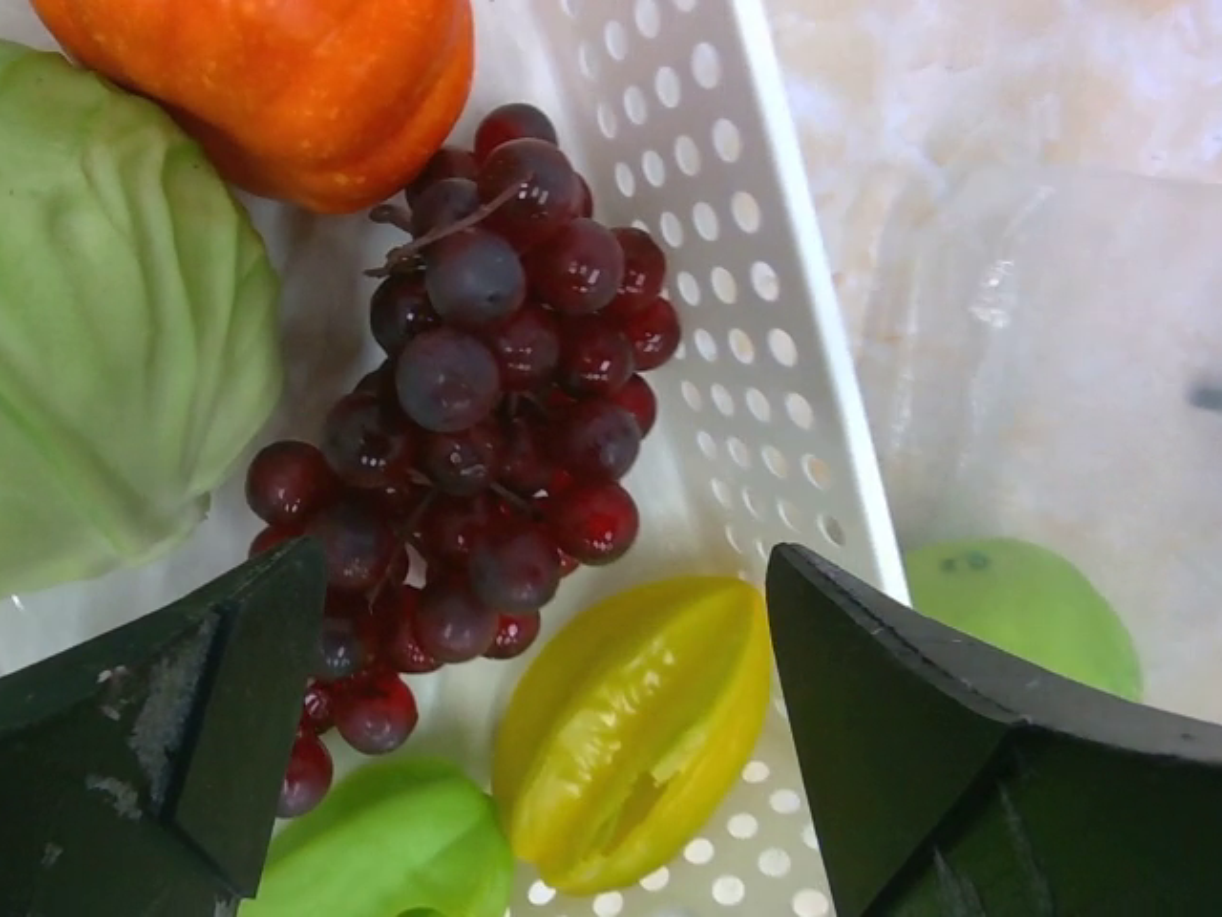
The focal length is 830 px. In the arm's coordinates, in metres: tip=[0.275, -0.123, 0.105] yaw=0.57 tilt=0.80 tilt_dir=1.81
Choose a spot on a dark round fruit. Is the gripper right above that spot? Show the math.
Dark round fruit: at (449, 386)
Spot straight below the gripper: (494, 533)
Gap right in the picture ≈ -0.012 m
Gap up in the picture ≈ 0.031 m
Picture right, in the arm's axes = (cos(yaw), sin(yaw)) = (cos(0.57), sin(0.57)) = (0.842, 0.540)
Picture up, in the arm's axes = (-sin(yaw), cos(yaw)) = (-0.540, 0.842)
Move = gap right × picture right + gap up × picture up = -0.012 × (0.842, 0.540) + 0.031 × (-0.540, 0.842) = (-0.027, 0.020) m
New position = tip + move = (0.275, -0.123) + (-0.027, 0.020) = (0.248, -0.103) m
Length of the move = √((-0.027)² + 0.020²) = 0.034 m
Lined up (within 0.02 m)? 0.034 ≥ 0.02, so no
